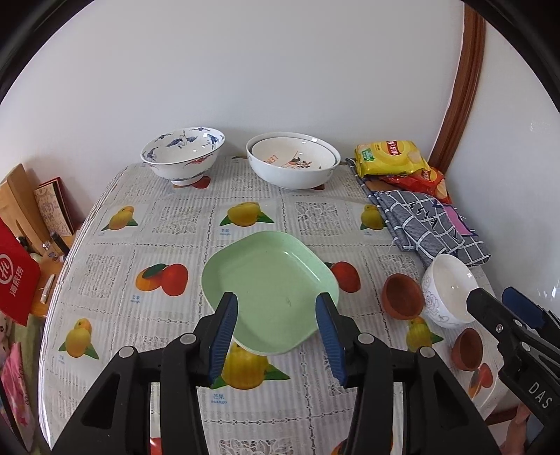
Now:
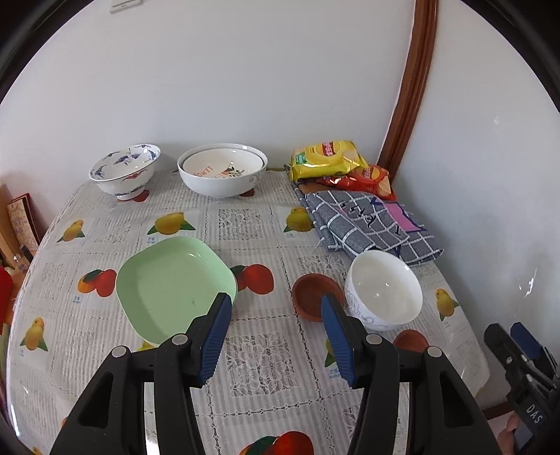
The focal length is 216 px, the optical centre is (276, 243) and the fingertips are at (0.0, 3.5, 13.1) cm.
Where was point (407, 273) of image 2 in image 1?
[470, 276]
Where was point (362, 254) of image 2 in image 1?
[438, 257]
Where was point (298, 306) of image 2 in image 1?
[388, 305]
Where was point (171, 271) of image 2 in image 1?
[261, 269]
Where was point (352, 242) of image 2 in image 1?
[427, 245]
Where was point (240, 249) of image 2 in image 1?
[324, 246]
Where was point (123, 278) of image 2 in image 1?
[209, 278]
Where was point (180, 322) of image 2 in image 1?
[277, 325]
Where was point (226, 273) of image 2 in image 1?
[325, 273]
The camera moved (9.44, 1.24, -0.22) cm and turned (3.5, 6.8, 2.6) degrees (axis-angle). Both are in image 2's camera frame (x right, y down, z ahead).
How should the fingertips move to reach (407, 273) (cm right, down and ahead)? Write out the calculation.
In image 1: (470, 276)
Lens distortion: too large to triangulate
Depth by eye ~ 28.5 cm
Right of the camera ~ 20.1 cm
Down from the camera ~ 4.5 cm
Offset = (right, down, depth) - fingertips = (20.1, 4.5, 28.5) - (0.0, 3.5, 13.1) = (20.1, 1.0, 15.4) cm
Between the fingers? no
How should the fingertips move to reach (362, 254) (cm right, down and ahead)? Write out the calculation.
In image 1: (438, 257)
Lens distortion: too large to triangulate
Depth by eye ~ 29.4 cm
Right of the camera ~ 12.4 cm
Down from the camera ~ 1.6 cm
Offset = (right, down, depth) - fingertips = (12.4, 1.6, 29.4) - (0.0, 3.5, 13.1) = (12.4, -1.9, 16.3) cm
Between the fingers? no
